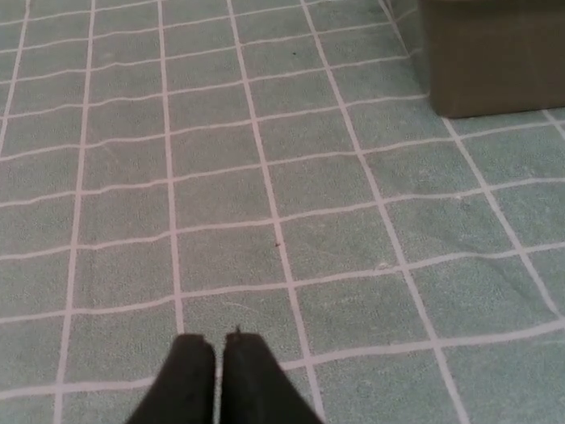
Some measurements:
How distant is the surface at <312, 23> from the green squared cloth located at <85, 173>?
18.4 cm

From this vantage point, how far off is the green squared cloth located at <85, 173>?
36.2 cm

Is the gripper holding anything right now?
No, there is nothing visible in the gripper.

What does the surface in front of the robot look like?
It is a greyish-green surface, apparently cloth, with a grid of pale pinkish lines.

Verify: the bin located at <537, 52> has smaller depth from the camera than the surface at <202, 55>.
Yes

Estimate the camera's range to the surface at <312, 23>.
46.3 cm

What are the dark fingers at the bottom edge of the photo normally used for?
Grasping and picking up objects

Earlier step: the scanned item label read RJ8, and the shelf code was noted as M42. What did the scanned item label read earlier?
The scanned item label read RJ8.

